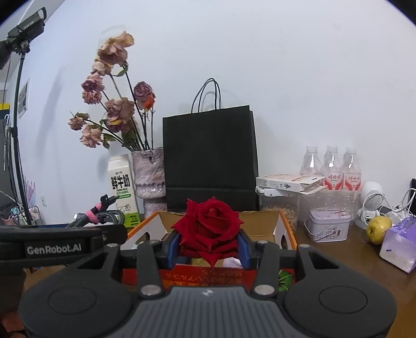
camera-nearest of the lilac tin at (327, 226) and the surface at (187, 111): lilac tin at (327, 226)
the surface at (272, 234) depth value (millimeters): 464
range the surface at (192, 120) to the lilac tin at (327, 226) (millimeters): 430
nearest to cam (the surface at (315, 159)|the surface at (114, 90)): surface at (315, 159)
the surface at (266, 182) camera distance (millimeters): 455
